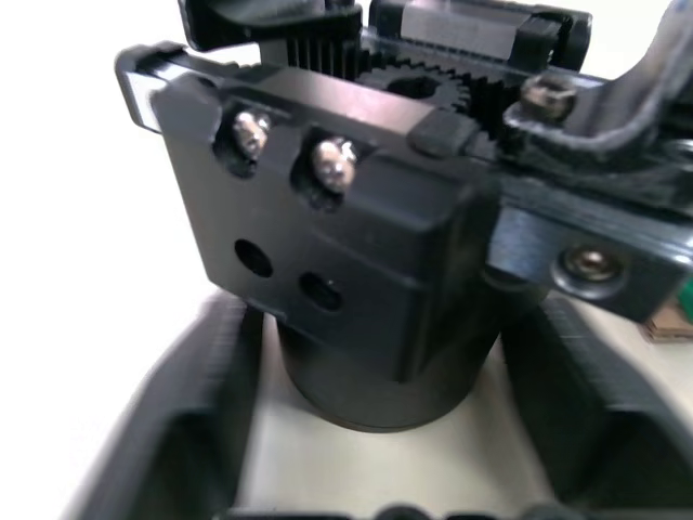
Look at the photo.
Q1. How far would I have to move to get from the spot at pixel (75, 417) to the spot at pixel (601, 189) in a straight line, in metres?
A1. Looks like 0.101 metres.

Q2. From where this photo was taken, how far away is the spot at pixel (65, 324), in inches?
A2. Its depth is about 3.9 inches.

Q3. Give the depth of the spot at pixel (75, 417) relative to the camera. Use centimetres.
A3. It's 8.6 centimetres away.

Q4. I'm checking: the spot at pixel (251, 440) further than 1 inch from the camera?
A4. Yes

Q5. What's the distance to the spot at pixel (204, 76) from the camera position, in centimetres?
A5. The depth is 6.0 centimetres.

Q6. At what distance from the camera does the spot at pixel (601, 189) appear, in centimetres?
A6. The depth is 5.0 centimetres.

